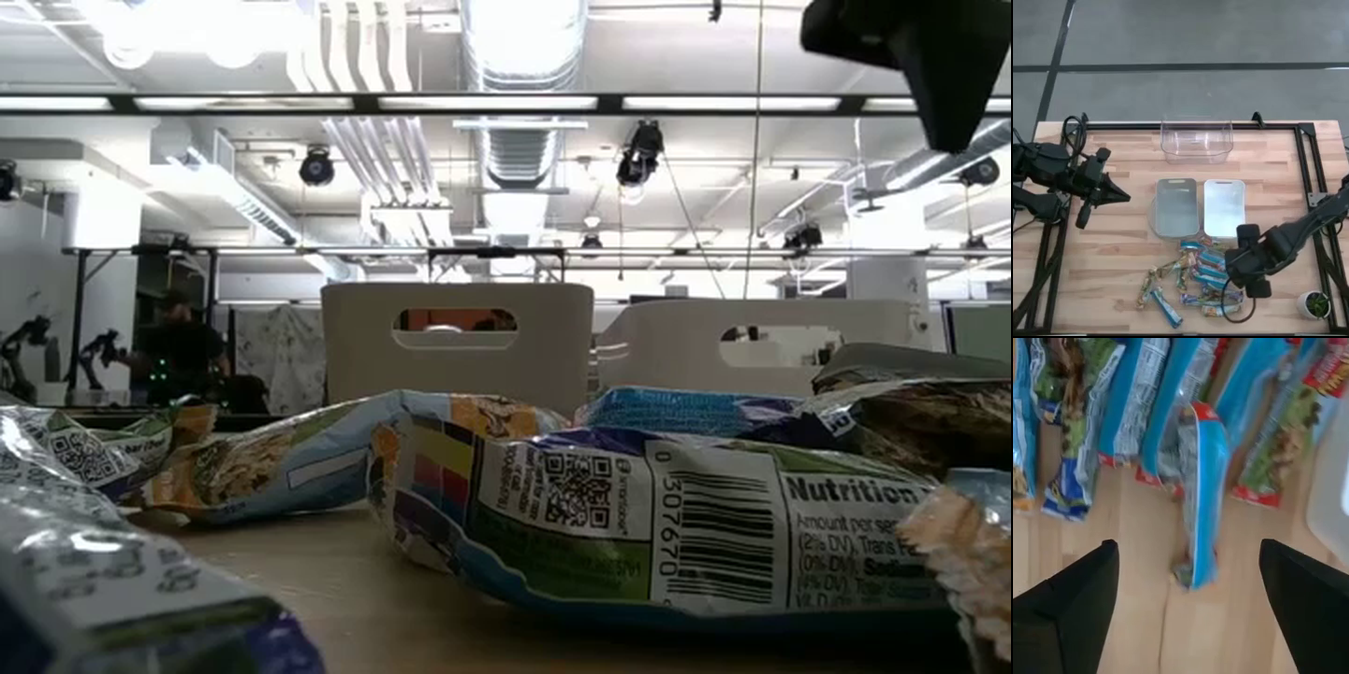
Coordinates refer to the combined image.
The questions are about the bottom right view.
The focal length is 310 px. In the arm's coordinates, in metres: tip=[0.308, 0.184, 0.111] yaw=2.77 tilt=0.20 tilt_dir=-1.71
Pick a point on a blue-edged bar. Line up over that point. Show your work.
Blue-edged bar: at (1200, 497)
Going straight down, the gripper lands at: (1192, 512)
Gap right in the picture ≈ 0.005 m
Gap up in the picture ≈ 0.009 m
Picture right, in the arm's axes = (cos(yaw), sin(yaw)) = (cos(2.77), sin(2.77)) = (-0.932, 0.363)
Picture up, in the arm's axes = (-sin(yaw), cos(yaw)) = (-0.363, -0.932)
Move = gap right × picture right + gap up × picture up = 0.005 × (-0.932, 0.363) + 0.009 × (-0.363, -0.932) = (-0.008, -0.007) m
Target = tip + move = (0.308, 0.184) + (-0.008, -0.007) = (0.300, 0.177) m
Distance to move = √((-0.008)² + (-0.007)²) = 0.011 m
Lined up to begin with (within 0.02 m)? 0.011 < 0.02, so yes
